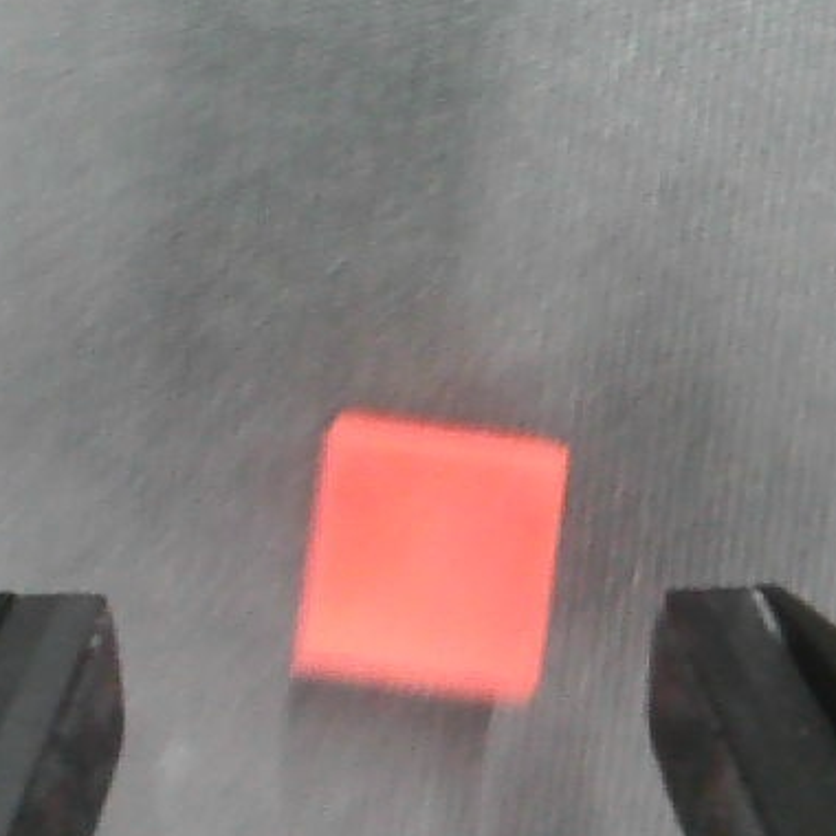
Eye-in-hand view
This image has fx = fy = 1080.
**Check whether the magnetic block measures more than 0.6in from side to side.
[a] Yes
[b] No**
[a]

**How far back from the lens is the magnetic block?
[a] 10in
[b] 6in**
[b]

